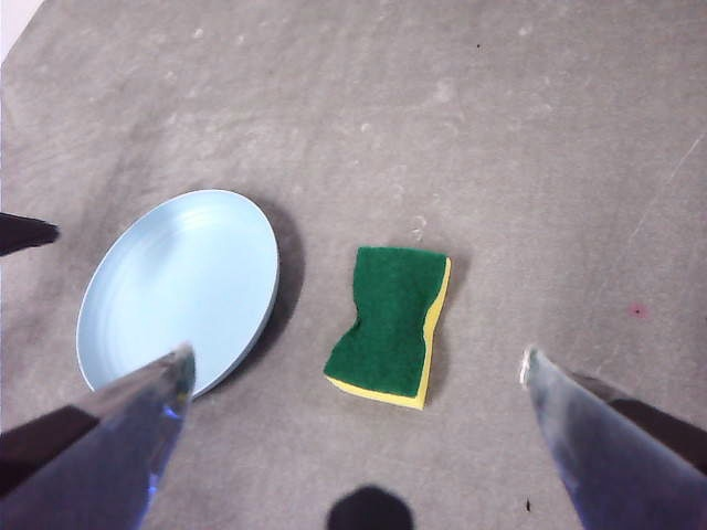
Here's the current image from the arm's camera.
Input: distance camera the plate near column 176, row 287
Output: Close to 44.7 cm.
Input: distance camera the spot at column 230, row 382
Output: Close to 39.1 cm.
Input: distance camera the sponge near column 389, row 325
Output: Close to 32.6 cm.
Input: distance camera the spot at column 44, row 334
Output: Close to 49.2 cm.
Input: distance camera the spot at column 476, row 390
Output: Close to 32.2 cm.
